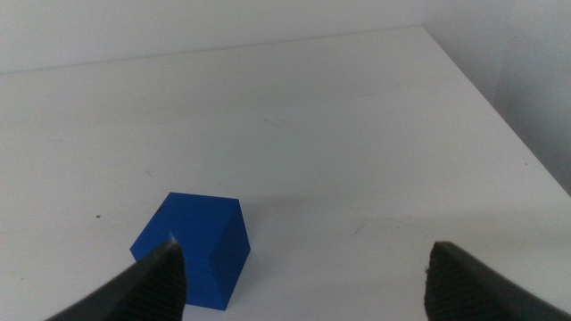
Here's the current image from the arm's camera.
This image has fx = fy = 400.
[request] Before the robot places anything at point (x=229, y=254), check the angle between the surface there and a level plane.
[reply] ~89°
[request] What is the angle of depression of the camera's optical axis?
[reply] ~37°
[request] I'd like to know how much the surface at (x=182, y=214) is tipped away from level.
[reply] ~1°
